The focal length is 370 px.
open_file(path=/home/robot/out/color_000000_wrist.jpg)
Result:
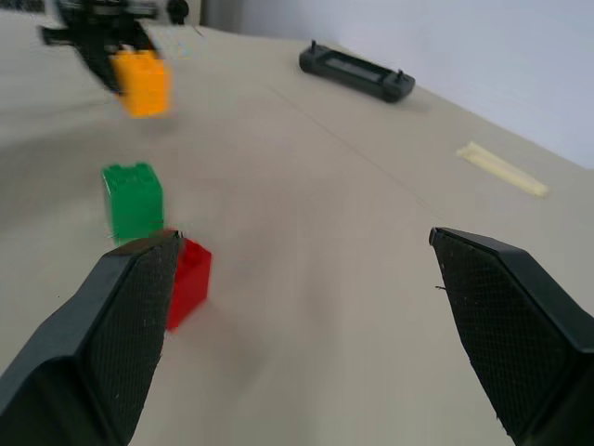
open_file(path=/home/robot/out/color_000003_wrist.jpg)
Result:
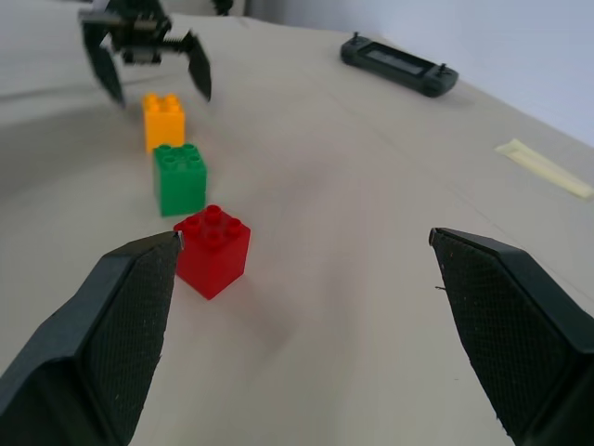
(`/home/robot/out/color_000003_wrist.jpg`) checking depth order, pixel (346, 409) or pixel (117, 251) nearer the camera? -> pixel (117, 251)
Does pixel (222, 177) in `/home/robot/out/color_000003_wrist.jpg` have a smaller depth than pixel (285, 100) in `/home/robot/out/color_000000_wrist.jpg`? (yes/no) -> Yes
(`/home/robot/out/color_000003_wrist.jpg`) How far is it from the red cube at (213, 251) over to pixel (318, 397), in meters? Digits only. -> 0.091
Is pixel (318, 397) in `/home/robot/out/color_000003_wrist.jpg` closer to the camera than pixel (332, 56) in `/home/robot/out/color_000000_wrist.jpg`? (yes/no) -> Yes
